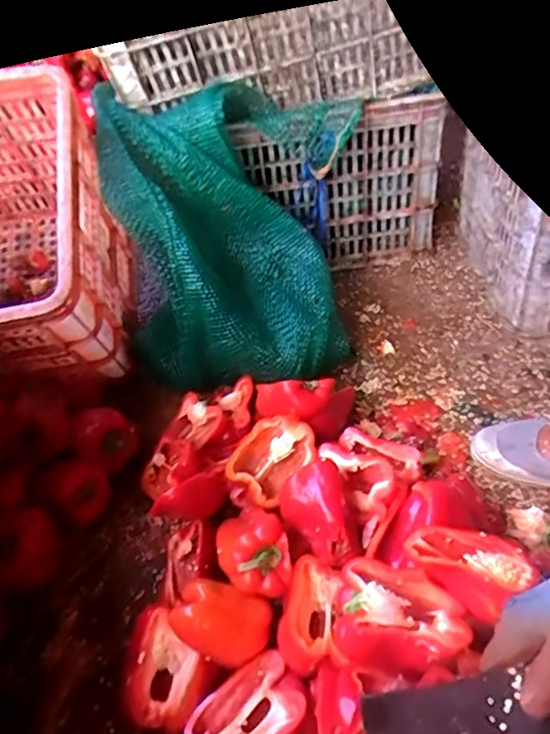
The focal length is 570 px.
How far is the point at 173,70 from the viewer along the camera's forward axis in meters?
0.809

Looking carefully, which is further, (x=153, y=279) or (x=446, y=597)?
(x=153, y=279)

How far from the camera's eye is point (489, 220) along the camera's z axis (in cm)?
88.9

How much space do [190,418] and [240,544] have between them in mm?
267

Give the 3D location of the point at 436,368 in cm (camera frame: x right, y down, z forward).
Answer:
(23.7, 0.2, 84.3)

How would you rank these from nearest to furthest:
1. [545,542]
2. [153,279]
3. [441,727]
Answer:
[441,727], [545,542], [153,279]

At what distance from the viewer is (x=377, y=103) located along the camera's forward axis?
81.8cm

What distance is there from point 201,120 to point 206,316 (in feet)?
0.894

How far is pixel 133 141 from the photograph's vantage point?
0.790 meters

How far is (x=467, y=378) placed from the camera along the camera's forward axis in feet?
2.691

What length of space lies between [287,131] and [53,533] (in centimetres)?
61.4

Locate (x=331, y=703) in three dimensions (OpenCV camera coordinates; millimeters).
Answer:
(46, 275, 468)

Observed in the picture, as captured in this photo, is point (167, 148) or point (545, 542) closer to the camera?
point (545, 542)

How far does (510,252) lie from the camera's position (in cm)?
81.9

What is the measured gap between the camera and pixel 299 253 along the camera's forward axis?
850mm

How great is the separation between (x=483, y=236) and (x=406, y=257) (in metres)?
0.145

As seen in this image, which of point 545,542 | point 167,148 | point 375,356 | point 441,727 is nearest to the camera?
point 441,727

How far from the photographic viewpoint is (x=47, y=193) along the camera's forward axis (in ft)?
3.300

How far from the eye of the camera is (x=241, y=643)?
0.532 m

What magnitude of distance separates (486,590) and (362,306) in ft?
1.832

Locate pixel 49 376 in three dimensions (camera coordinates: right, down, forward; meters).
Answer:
(-0.315, 0.013, 0.804)

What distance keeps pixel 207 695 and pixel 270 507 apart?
0.184 meters

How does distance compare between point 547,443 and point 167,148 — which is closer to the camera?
point 547,443
